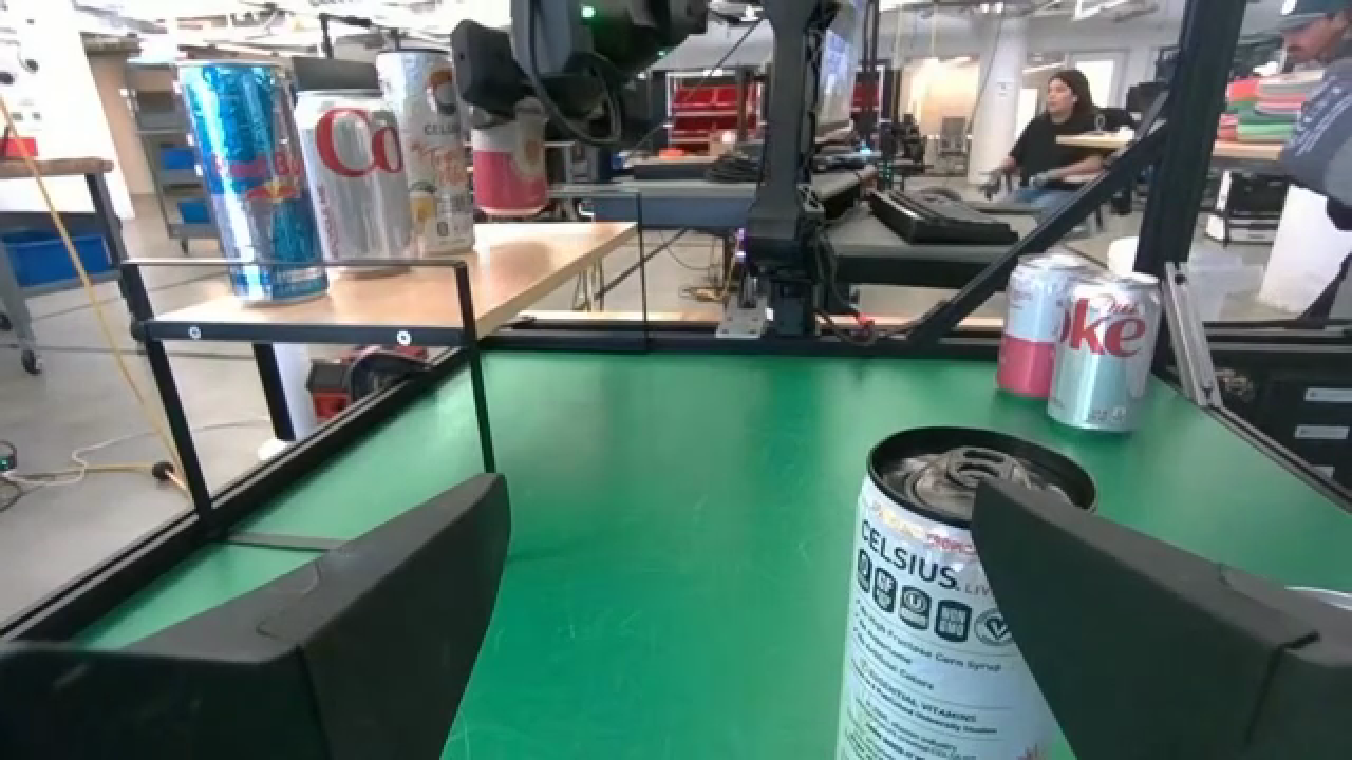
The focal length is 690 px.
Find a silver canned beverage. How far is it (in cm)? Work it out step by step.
Location: (345, 117)
Endpoints: (342, 92), (369, 258)
Span in the image = √((369 − 342)² + (258 − 92)²) = 168 px
True span ≈ 10.9 cm
Distance = focal length × true span / span in the image = 690 × 10.9 / 168 = 44.8 cm
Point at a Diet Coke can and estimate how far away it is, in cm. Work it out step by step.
Location: (1110, 328)
Endpoints: (1091, 429), (1118, 278)
Span in the image = √((1118 − 1091)² + (429 − 278)²) = 153 px
True span ≈ 12.0 cm
Distance = focal length × true span / span in the image = 690 × 12.0 / 153 = 54.1 cm
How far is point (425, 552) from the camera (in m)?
0.078
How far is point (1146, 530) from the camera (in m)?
0.412
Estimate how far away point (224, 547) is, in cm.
42.3
